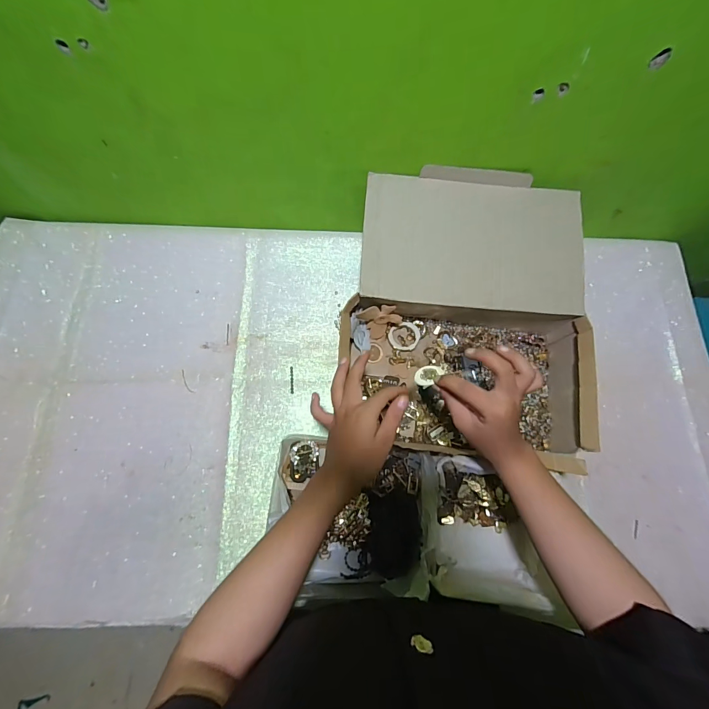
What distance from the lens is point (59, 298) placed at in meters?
0.594

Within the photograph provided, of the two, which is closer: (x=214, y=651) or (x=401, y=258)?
(x=214, y=651)

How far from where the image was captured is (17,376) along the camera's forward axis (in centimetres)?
55.5

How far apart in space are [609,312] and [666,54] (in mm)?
355

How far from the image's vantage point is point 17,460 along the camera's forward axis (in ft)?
1.722

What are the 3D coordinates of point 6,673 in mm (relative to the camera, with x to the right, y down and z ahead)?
(-931, 852, 995)

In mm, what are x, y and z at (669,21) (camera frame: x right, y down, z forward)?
(299, -317, 342)

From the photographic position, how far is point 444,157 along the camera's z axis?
491 millimetres

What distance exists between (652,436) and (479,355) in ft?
1.325

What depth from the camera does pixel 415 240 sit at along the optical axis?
0.519 meters

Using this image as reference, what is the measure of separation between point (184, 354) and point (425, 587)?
0.471 meters

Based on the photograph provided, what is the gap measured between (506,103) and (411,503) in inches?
19.84

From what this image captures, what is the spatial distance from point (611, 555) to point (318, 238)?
0.584 meters

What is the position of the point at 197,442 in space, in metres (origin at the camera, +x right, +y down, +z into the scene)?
(-0.232, 0.130, 0.546)

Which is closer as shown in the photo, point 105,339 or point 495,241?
point 495,241

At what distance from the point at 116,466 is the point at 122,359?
0.525ft

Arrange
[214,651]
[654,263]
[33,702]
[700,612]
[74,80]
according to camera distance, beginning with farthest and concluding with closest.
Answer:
[33,702]
[654,263]
[700,612]
[74,80]
[214,651]

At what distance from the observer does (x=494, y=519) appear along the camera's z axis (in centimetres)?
50.9

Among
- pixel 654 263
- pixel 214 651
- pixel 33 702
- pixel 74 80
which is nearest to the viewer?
pixel 214 651

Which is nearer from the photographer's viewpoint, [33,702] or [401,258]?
[401,258]

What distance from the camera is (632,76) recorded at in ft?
1.267

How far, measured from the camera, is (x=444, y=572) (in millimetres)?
449

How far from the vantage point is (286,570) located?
0.346 metres
